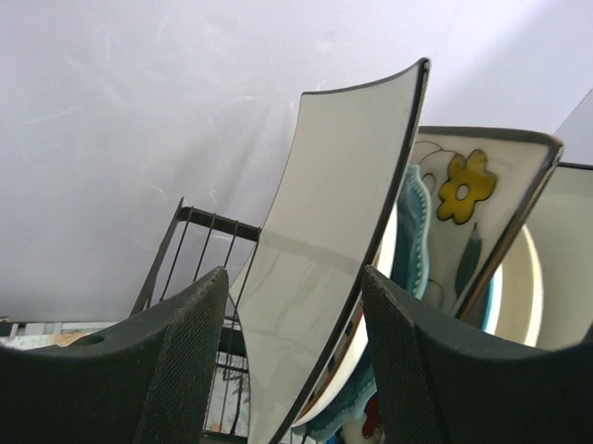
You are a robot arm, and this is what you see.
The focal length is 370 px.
Question: Can you tell if point (574, 200) is closer to the camera than point (66, 63)?
Answer: yes

Question: Find the depth of point (54, 198). No need to be exact. Don't use digits.
Answer: thirty-nine centimetres

Question: What's the z-distance of point (325, 415) from the camera? No need to be exact. Don't use digits.
Answer: twenty centimetres

Question: What depth does the camera see point (195, 71) at? No need to be exact. Don't use digits.
Answer: thirty-five centimetres

